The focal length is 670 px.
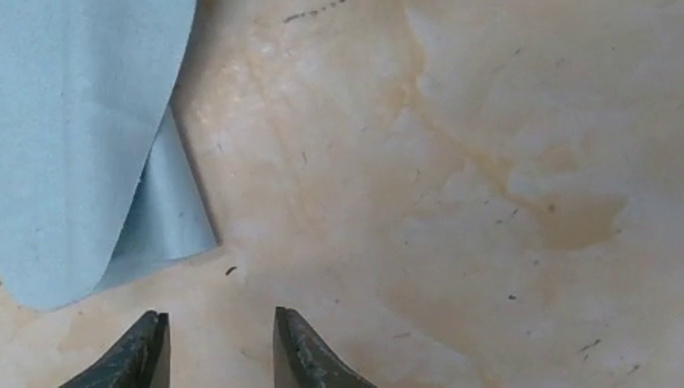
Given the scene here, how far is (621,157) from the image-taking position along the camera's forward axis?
17.0 centimetres

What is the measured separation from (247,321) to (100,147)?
0.063 m

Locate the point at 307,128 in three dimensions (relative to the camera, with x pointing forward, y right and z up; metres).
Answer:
(0.173, -0.009, 0.017)

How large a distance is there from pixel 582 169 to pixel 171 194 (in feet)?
0.341

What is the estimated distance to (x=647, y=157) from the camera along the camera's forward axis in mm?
170

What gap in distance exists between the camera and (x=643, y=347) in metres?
0.176

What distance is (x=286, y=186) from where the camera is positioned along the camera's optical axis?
0.576 feet

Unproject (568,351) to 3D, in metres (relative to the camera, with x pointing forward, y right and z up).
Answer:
(0.177, 0.057, -0.040)

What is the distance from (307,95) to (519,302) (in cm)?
7.5

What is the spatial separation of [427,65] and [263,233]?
6.0 centimetres

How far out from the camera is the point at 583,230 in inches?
6.80

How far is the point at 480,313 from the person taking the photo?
17.7 cm

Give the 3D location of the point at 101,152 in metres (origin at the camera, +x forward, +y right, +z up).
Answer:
(0.177, -0.066, 0.012)

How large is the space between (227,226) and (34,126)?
0.204 feet

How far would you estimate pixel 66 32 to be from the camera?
0.170 meters

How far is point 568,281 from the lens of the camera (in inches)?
6.87

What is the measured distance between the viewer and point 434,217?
174 mm

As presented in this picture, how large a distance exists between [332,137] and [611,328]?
0.278ft
